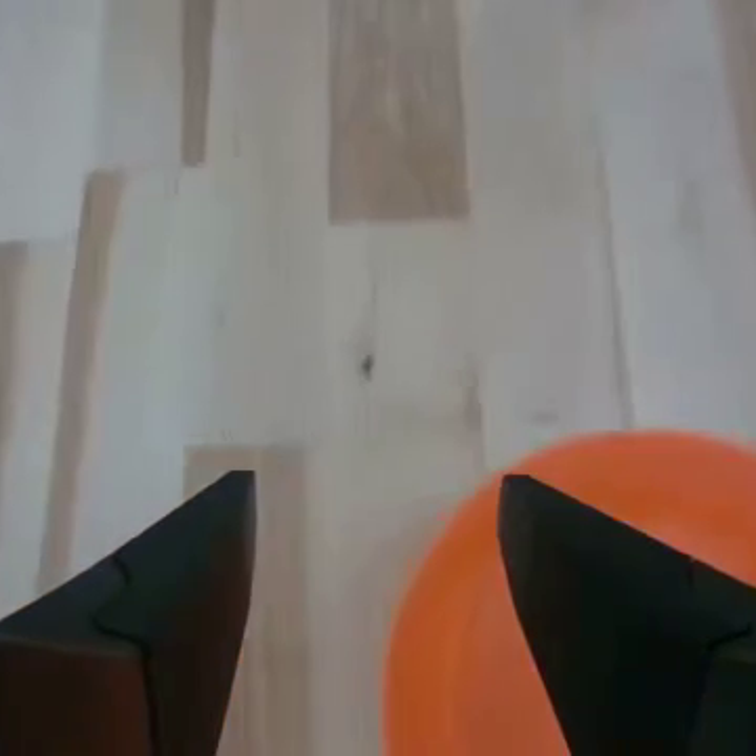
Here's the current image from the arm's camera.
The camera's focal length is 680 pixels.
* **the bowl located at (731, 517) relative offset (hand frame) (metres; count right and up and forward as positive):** [0.09, -0.04, 0.05]
